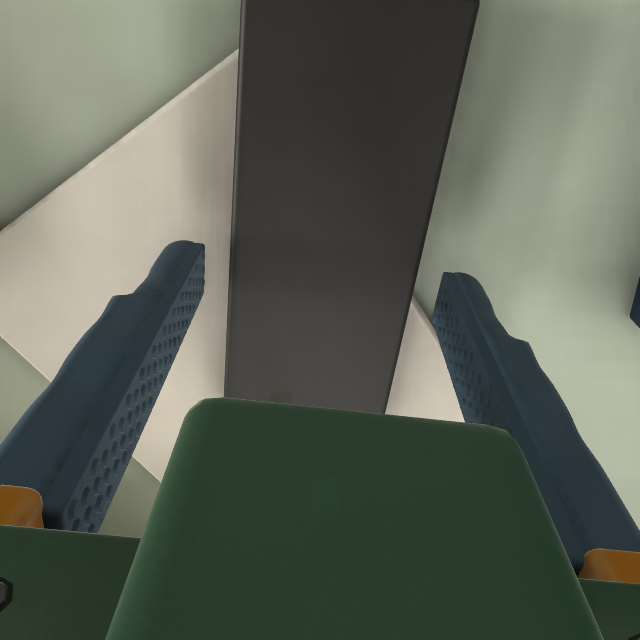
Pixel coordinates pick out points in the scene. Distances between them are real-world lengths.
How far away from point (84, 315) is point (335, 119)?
0.12 meters

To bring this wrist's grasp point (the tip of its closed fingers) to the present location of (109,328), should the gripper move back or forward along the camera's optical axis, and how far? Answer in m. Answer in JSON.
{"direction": "back", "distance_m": 0.053}

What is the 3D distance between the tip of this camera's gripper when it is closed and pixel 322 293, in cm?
1.0

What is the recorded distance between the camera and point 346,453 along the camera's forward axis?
0.150ft

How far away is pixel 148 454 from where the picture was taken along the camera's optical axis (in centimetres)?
23.7

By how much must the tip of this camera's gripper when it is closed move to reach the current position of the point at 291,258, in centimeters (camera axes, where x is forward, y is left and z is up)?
(0.3, 1.0, 0.8)

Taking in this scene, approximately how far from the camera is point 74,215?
184 millimetres

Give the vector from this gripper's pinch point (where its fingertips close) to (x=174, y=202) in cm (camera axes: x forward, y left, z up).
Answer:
(1.3, 4.9, 2.7)

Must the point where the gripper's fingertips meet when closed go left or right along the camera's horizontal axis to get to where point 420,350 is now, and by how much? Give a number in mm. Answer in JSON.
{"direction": "right", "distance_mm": 38}

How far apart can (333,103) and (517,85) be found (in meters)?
0.06

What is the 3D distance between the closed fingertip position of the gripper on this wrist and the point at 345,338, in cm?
2.6

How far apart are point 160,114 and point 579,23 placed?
0.414ft

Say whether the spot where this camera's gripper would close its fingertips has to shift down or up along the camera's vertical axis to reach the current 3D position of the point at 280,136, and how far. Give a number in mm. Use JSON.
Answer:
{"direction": "up", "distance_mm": 40}

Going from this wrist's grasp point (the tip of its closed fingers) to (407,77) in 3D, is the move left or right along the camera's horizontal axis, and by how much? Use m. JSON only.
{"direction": "right", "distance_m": 0.023}

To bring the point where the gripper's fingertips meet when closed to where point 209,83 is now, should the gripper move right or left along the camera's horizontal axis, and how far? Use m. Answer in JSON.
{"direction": "left", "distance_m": 0.033}

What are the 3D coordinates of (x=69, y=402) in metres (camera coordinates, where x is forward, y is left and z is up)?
(0.094, 0.043, -0.014)

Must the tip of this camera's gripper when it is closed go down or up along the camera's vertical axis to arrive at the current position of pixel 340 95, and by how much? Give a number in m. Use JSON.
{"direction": "up", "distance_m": 0.049}

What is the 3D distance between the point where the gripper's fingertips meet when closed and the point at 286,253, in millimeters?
14

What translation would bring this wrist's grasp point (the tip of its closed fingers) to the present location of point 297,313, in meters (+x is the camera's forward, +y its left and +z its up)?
(0.013, 0.008, -0.010)

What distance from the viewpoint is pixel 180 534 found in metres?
0.04
